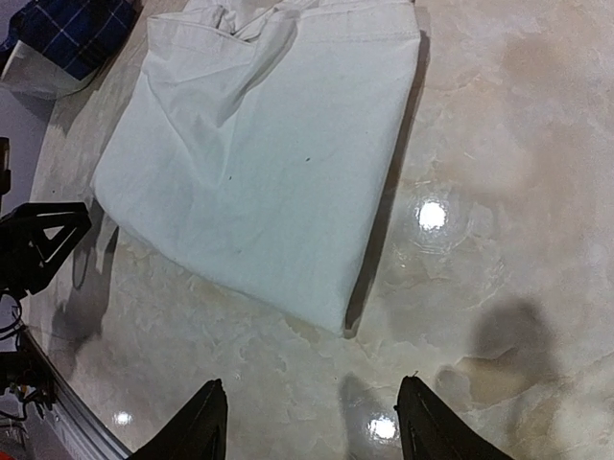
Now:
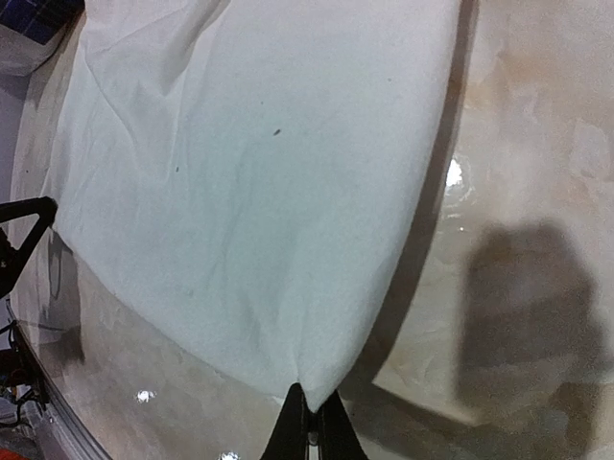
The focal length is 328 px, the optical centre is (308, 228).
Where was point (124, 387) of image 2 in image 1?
[152, 377]
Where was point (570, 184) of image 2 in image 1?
[465, 241]
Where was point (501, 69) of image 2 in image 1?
[432, 172]
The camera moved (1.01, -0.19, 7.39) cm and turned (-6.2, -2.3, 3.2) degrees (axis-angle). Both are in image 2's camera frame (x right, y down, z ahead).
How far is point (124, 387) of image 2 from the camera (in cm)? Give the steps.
In image 1: (152, 377)
Lens distortion: too large to triangulate
Depth by eye ≈ 18.3 cm
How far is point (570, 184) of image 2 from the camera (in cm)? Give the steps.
In image 1: (465, 241)
Lens distortion: too large to triangulate
Depth by eye ≈ 7.0 cm
